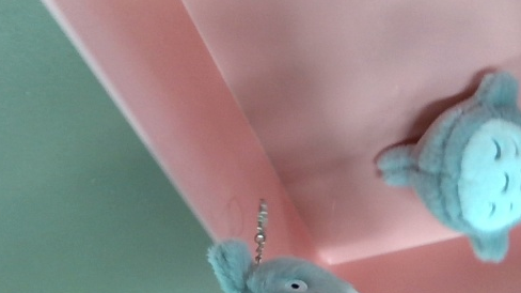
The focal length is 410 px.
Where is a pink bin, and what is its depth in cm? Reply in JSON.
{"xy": [270, 46], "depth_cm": 27.1}
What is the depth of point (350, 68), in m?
0.277
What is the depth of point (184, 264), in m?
0.401
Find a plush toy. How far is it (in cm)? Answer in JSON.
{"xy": [476, 168], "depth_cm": 24.2}
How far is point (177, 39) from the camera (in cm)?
24.6
